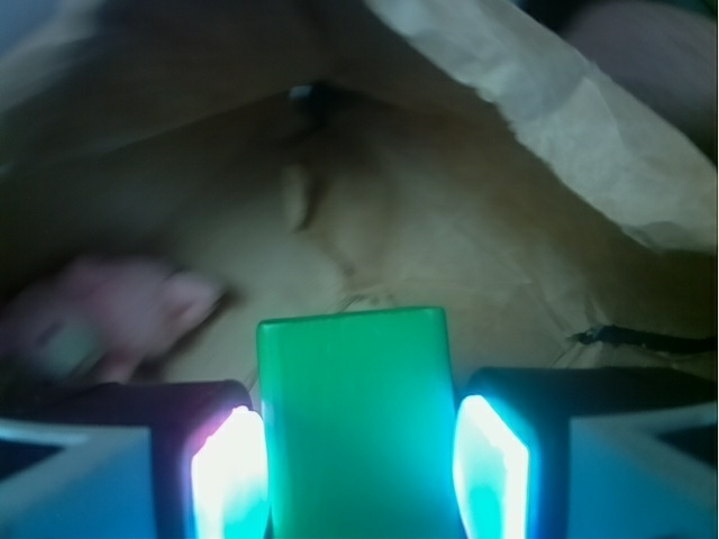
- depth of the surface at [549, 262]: 16.2 centimeters.
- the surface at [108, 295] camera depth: 14.5 centimeters.
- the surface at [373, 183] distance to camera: 18.3 centimeters.
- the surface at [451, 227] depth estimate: 18.1 centimeters.
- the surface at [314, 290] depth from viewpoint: 17.9 centimeters.
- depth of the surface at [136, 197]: 15.4 centimeters.
